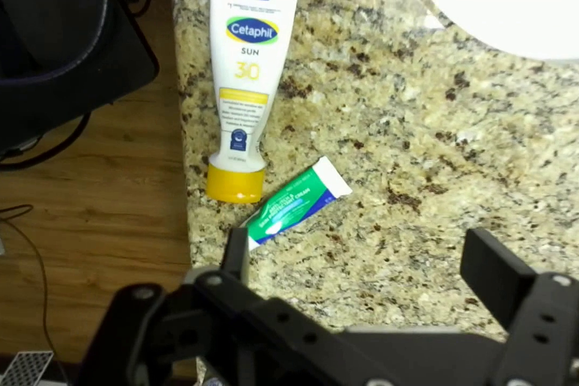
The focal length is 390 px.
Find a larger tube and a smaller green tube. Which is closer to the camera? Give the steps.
Larger tube: at (249, 80), depth ≈ 28.0 cm
Smaller green tube: at (292, 207), depth ≈ 33.3 cm
Comparison: 28.0 < 33.3
Closer to the camera: larger tube
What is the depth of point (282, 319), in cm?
9.1
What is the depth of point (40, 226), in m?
1.44
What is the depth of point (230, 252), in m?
0.13
